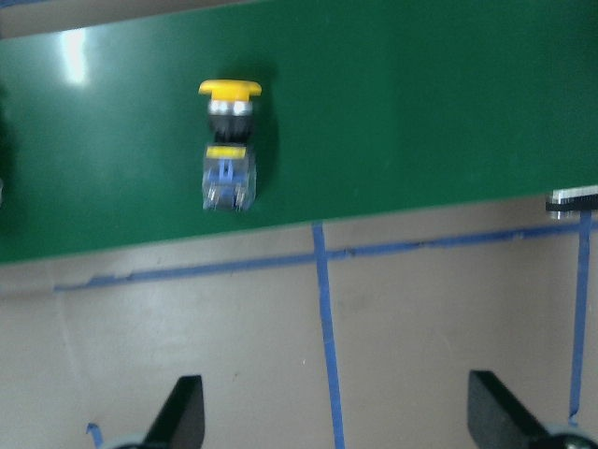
How far does point (x=443, y=370) lie from the point of view of this shot?
Options: 42.4 cm | 93.2 cm
42.4 cm
How far does point (x=475, y=41) lie from the point of view of this shot?
Options: 11.1 cm | 17.8 cm | 28.5 cm
28.5 cm
How far does point (x=224, y=274) lie from the point of view of this shot?
Options: 22.5 cm | 40.0 cm
40.0 cm
How far does point (x=232, y=67) lie from the point of view of this shot?
Options: 20.1 cm | 28.8 cm | 41.4 cm
28.8 cm
How far does point (x=220, y=290) lie from the point of view of this shot?
Options: 40.4 cm | 22.0 cm
40.4 cm
How far does point (x=410, y=362) lie from the point of view of this shot?
Options: 42.2 cm | 13.3 cm | 23.6 cm | 7.4 cm
42.2 cm
